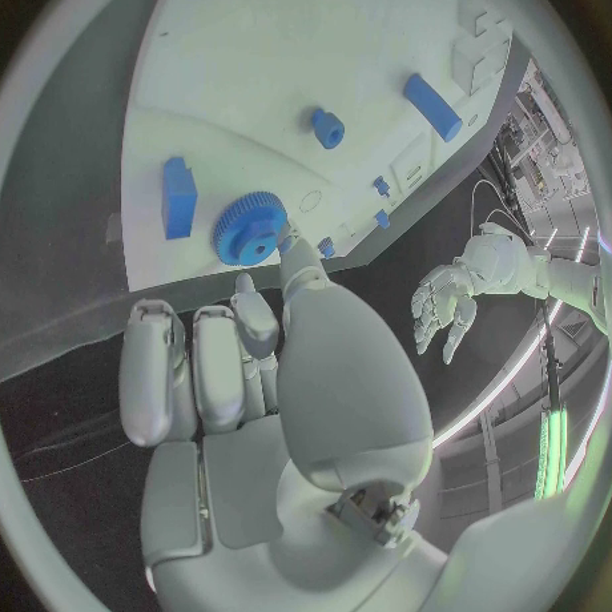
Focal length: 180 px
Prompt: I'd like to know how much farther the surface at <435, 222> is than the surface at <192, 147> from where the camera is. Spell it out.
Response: fifty-three centimetres

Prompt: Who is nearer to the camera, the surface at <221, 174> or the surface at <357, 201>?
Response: the surface at <221, 174>

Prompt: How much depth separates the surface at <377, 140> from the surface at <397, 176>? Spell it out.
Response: eight centimetres

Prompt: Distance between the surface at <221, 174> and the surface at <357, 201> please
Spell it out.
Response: eighteen centimetres

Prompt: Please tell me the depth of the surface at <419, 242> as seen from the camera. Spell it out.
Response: sixty-five centimetres

